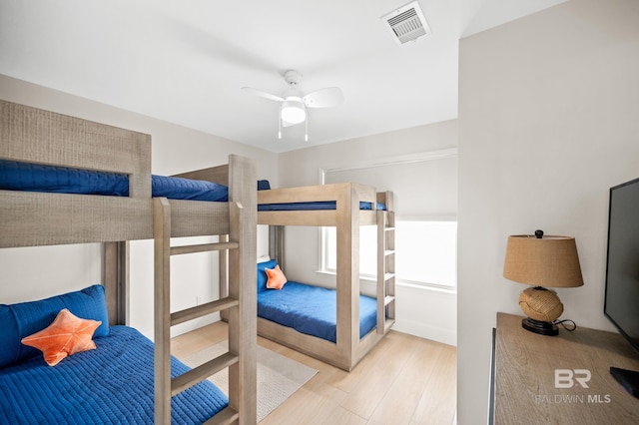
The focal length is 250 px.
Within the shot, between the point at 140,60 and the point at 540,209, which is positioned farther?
the point at 140,60

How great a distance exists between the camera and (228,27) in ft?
5.10

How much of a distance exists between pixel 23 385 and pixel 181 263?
168 centimetres

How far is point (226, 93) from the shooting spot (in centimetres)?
238

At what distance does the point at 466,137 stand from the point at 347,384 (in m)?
2.25

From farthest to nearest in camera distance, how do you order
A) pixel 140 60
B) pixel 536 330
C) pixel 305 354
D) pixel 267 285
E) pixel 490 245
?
pixel 267 285 → pixel 305 354 → pixel 140 60 → pixel 490 245 → pixel 536 330

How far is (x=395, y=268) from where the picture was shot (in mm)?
3398

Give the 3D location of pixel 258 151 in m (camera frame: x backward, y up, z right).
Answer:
(-4.16, 1.01, -1.01)

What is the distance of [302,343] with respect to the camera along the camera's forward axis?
277cm

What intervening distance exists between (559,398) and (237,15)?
2.27 metres

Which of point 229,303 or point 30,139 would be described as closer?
point 30,139

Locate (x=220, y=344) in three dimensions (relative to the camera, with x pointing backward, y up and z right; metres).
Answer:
(-2.94, -1.54, -1.16)

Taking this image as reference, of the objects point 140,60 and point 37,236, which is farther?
point 140,60

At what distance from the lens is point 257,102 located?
257 centimetres

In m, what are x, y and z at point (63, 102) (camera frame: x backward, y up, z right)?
(-2.33, 1.02, -2.36)

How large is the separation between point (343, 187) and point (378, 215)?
775 mm

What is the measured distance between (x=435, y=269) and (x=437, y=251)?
0.74 ft

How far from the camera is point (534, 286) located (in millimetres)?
1395

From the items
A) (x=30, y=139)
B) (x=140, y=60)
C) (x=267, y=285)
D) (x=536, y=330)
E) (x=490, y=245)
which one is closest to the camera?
(x=30, y=139)

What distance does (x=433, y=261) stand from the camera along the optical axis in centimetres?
316

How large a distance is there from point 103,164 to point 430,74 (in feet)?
7.50

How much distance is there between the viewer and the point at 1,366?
175cm

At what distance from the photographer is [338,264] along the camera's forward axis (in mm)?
2553
